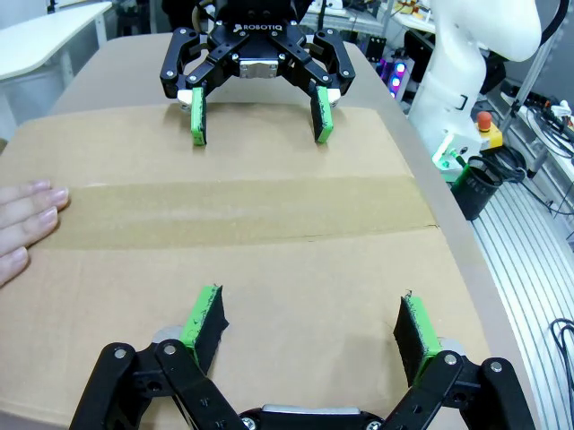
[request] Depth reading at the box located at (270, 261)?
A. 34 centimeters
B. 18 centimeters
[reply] B
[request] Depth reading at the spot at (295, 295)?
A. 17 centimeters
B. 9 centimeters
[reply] A
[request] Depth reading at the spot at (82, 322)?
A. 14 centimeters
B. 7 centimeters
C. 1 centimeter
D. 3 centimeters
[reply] A
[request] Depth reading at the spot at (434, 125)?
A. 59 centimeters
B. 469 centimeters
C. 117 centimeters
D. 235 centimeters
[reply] A
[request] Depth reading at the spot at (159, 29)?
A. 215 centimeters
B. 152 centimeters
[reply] A
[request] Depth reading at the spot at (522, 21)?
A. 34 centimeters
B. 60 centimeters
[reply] A
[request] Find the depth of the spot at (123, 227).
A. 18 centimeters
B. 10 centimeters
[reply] A
